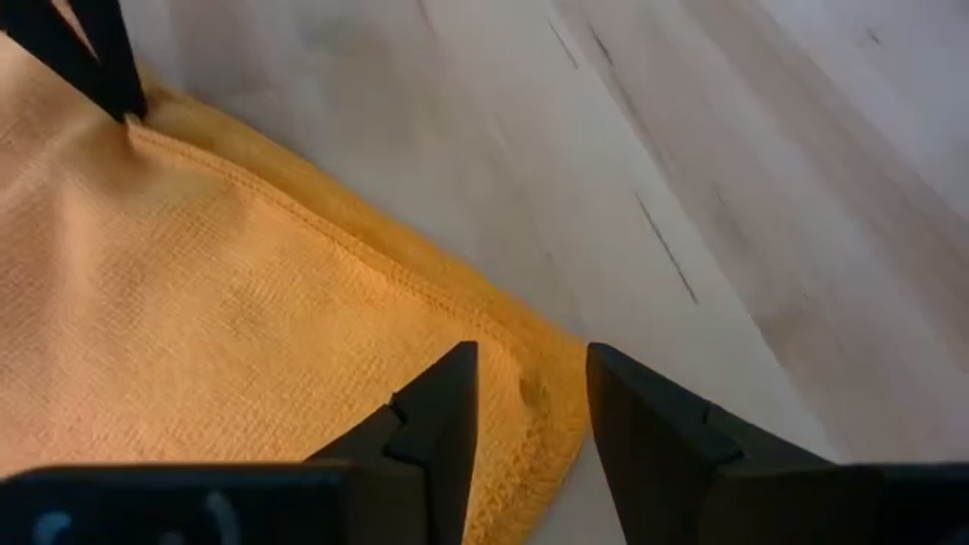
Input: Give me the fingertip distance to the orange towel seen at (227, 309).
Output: around 8.5 centimetres
